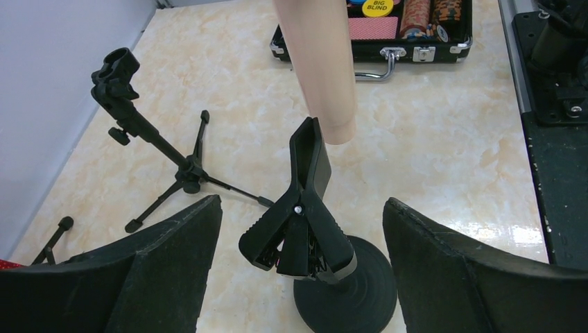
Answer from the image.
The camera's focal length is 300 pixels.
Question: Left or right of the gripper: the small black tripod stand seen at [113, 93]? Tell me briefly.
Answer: Left!

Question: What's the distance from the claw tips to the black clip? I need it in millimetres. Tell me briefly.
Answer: 27 mm from the fingertips.

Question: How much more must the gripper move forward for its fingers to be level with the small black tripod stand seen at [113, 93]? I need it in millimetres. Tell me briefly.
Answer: 148 mm from the fingertips.

